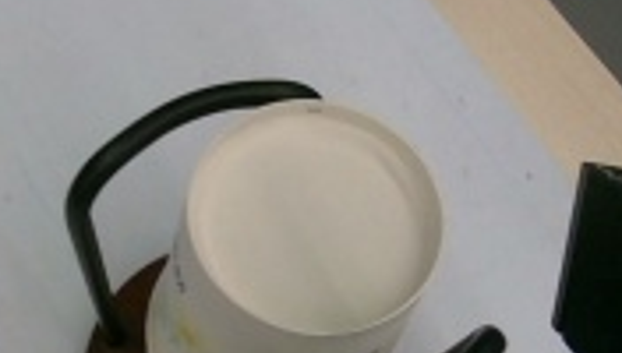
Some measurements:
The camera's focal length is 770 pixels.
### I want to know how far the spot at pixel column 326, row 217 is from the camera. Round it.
About 16 centimetres.

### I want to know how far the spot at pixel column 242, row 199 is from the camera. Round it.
About 16 centimetres.

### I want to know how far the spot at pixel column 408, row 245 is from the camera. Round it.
About 16 centimetres.

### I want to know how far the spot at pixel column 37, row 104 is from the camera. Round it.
About 31 centimetres.

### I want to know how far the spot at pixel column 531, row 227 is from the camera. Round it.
About 33 centimetres.

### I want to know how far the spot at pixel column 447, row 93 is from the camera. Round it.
About 36 centimetres.

